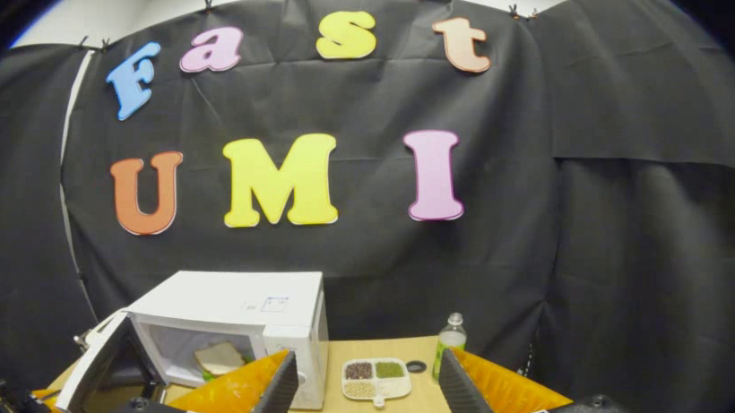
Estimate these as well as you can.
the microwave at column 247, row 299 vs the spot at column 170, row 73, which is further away the spot at column 170, row 73
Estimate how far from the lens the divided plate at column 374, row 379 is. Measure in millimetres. about 552 mm
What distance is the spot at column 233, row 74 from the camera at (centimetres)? about 79.1 cm
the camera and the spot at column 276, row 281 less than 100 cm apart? yes
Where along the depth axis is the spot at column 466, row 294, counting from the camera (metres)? about 0.875 m
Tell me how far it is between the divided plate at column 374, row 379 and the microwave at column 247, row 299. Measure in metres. about 0.359 m
